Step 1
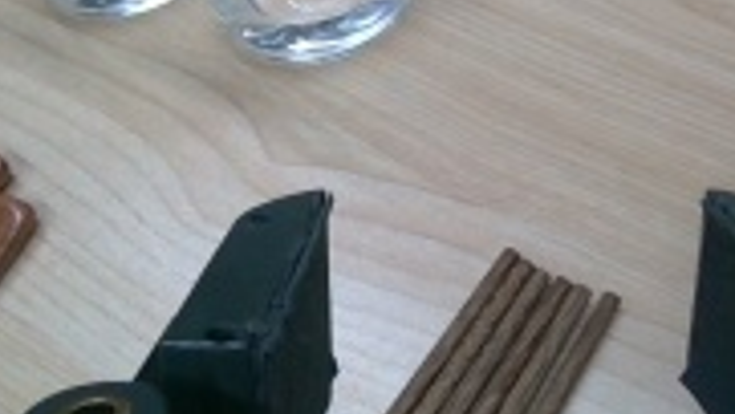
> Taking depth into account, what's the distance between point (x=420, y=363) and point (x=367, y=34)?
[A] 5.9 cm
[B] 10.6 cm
B
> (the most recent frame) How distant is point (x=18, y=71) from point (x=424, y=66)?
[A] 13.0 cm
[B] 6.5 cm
A
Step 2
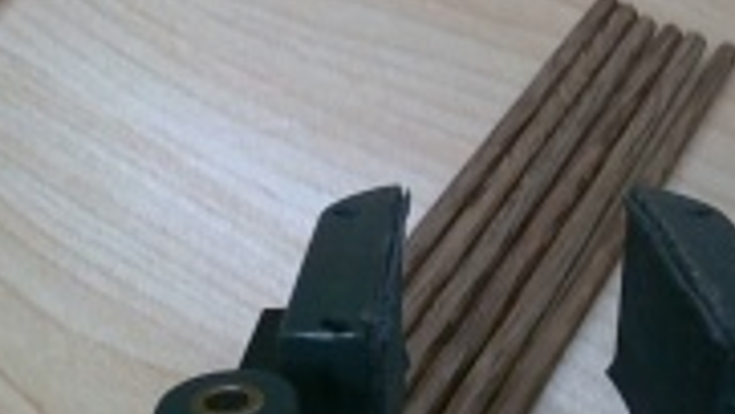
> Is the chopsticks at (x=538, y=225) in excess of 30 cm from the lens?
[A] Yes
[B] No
B
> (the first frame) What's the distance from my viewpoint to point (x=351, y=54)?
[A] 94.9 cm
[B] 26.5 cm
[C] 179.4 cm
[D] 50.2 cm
B
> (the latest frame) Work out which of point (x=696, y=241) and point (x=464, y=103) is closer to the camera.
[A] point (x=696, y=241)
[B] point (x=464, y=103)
A
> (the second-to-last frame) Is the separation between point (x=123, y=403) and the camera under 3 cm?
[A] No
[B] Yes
A
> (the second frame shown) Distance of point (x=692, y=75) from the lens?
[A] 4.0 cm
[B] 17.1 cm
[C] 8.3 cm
B
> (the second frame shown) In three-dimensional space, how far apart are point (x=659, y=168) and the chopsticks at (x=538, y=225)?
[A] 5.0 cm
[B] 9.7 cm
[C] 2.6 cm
C
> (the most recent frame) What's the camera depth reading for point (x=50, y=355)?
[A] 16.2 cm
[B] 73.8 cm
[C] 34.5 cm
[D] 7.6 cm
A
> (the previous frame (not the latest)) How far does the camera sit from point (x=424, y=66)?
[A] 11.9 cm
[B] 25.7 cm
B
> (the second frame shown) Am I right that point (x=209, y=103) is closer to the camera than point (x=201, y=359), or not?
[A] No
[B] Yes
A
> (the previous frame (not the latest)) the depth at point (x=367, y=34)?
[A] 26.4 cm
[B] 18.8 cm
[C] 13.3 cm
A
